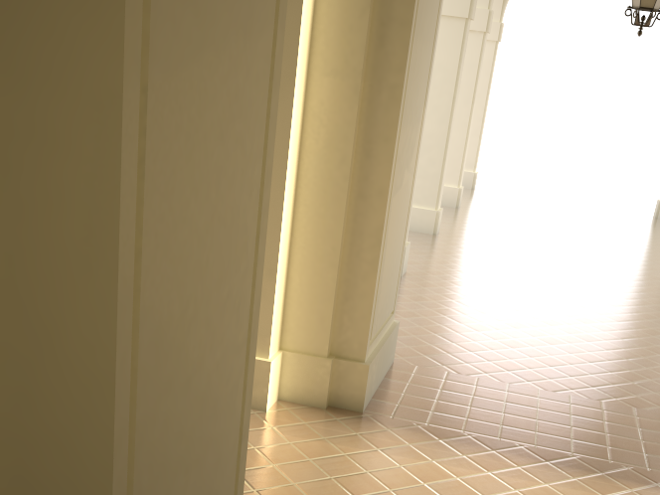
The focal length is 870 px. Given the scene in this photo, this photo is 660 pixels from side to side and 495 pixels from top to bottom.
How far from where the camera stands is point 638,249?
1713cm

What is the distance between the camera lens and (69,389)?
2605mm

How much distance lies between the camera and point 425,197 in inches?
626

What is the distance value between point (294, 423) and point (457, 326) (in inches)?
151

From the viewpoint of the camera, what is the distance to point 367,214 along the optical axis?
692cm

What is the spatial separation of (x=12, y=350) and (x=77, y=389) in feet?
0.75

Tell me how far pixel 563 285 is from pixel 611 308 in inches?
46.1

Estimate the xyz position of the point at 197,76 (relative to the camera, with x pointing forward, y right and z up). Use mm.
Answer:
(2879, -413, 522)

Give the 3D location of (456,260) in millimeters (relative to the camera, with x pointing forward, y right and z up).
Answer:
(13887, 1996, -214)

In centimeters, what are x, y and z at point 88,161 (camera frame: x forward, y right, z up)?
(246, -65, 23)

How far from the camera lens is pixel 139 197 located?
2.61m

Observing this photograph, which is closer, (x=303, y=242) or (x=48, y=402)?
(x=48, y=402)

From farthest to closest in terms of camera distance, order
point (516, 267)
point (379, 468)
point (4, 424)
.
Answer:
point (516, 267), point (379, 468), point (4, 424)

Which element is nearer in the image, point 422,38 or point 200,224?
point 200,224

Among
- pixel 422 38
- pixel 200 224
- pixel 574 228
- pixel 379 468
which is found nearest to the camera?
pixel 200 224

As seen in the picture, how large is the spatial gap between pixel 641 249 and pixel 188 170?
15.7m

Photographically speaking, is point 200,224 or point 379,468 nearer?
point 200,224

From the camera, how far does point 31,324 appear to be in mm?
2596

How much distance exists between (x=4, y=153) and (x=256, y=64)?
3.85 ft

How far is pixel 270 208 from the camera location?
6683 millimetres

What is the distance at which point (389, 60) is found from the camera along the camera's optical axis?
22.0 feet

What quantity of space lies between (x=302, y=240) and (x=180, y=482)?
3890 millimetres

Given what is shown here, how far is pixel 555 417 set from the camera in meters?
7.56
